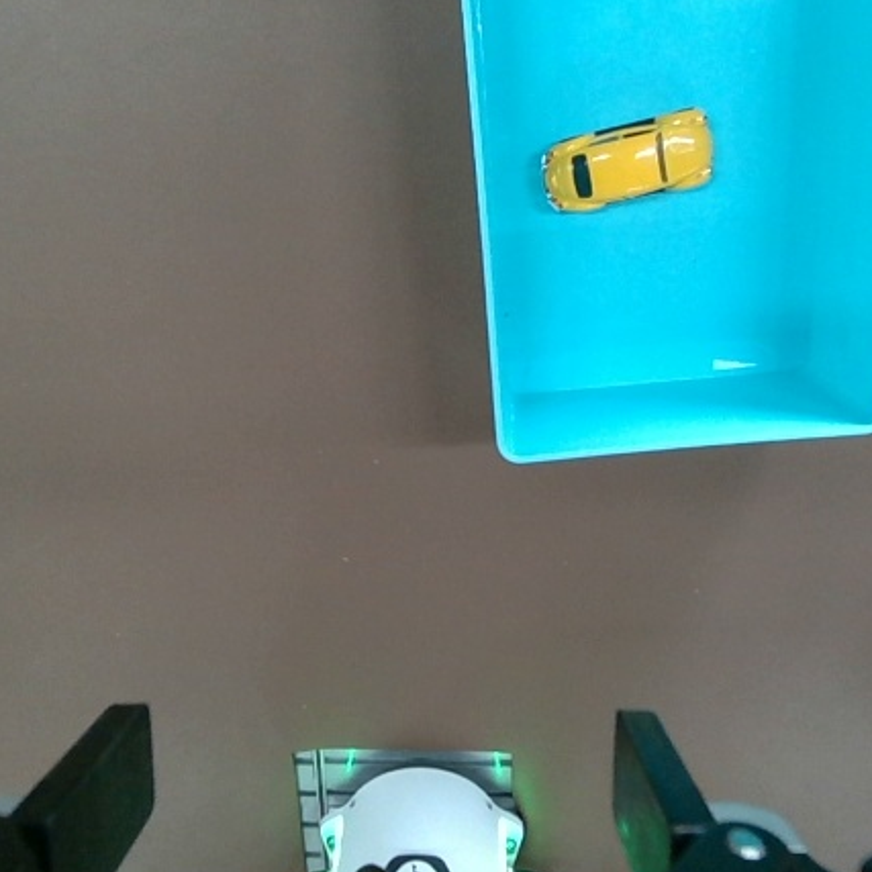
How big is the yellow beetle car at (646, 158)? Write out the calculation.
Actual span ~ 10.5 cm
Endpoints: (544, 183), (710, 143)
Span in the image = sqrt((710 - 544)**2 + (183 - 143)**2) = 171 px
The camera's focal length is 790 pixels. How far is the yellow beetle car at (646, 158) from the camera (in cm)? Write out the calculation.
Distance = focal length * actual span / span in the image = 790 * 10.5 / 171 = 48.5 cm
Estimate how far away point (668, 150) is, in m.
0.486
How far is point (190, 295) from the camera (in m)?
0.560
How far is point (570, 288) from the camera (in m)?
0.552
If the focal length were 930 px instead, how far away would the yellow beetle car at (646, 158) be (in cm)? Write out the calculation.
Distance = focal length * actual span / span in the image = 930 * 10.5 / 171 = 57.1 cm
